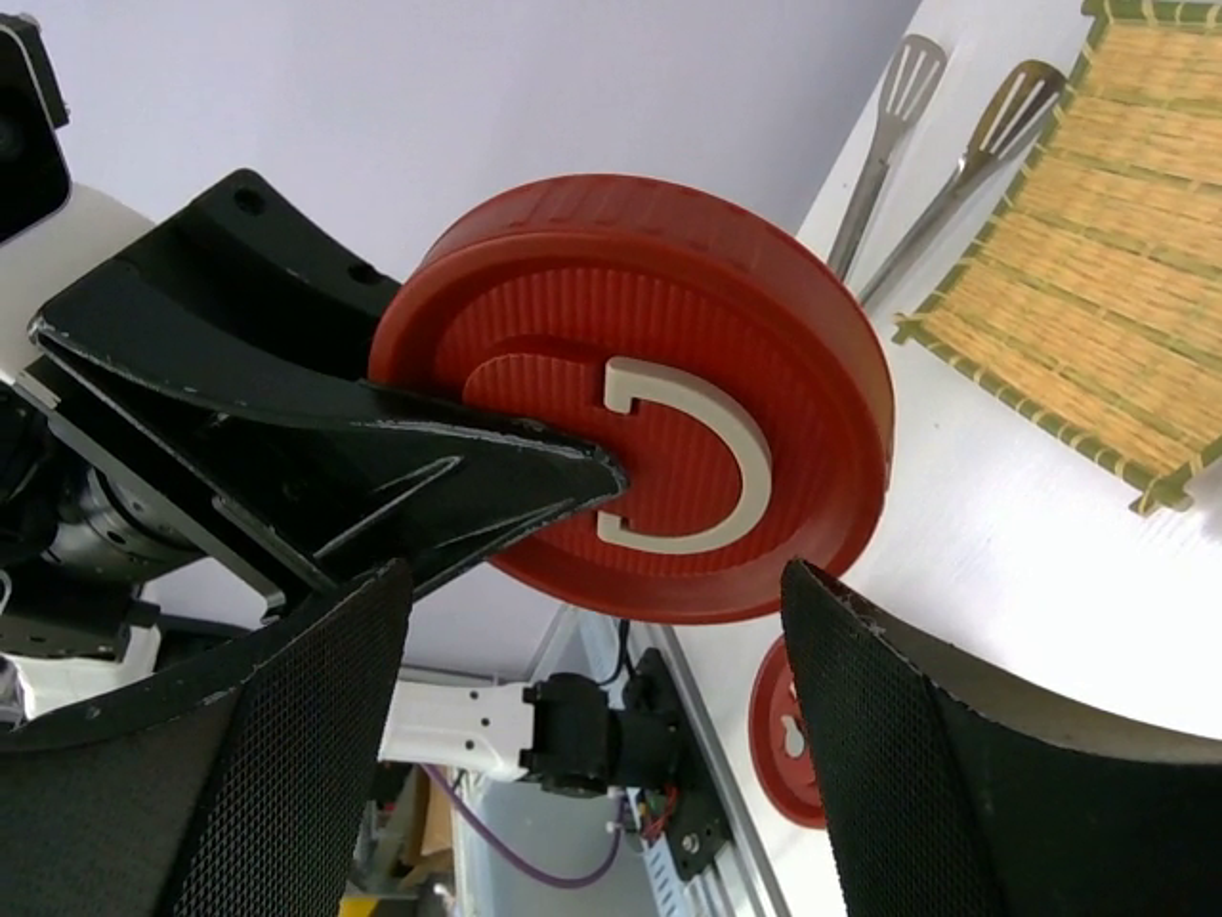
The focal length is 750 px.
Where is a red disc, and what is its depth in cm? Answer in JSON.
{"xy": [774, 721], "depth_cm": 46.0}
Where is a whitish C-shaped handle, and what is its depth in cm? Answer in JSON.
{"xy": [634, 381], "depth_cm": 14.7}
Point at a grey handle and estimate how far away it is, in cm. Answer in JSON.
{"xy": [871, 180], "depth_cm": 56.8}
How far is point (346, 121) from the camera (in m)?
0.611
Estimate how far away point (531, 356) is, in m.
0.150
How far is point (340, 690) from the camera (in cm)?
10.6
